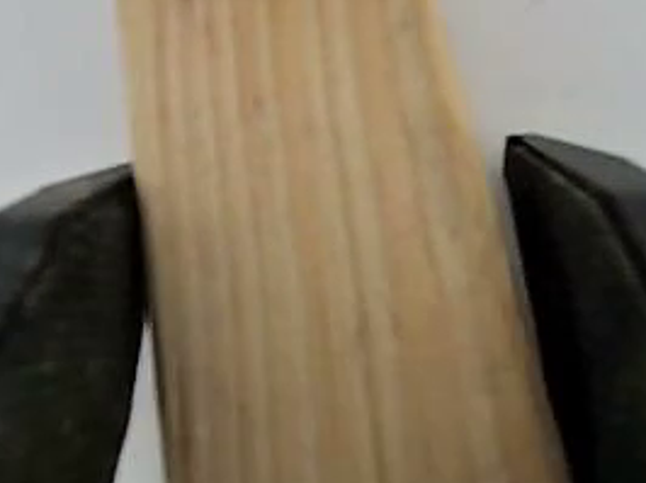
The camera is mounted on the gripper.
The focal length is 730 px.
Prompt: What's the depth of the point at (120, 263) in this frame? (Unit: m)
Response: I'd estimate 0.081 m.

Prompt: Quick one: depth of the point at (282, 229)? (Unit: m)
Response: About 0.083 m from the camera.

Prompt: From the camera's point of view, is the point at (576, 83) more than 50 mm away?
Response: yep

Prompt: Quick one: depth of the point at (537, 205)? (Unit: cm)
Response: 8.3 cm.

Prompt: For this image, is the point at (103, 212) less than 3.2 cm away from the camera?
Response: nope

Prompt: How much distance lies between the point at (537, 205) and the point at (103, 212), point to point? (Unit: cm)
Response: Close to 4.8 cm.

